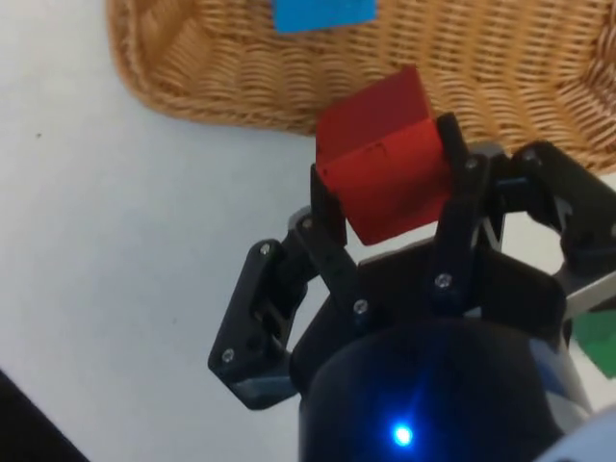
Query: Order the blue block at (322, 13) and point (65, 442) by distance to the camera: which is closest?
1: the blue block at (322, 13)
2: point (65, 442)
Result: 1
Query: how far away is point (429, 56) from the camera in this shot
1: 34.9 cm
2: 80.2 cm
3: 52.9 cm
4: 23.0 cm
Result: 1
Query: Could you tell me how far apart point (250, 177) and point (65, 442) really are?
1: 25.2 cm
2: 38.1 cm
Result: 2
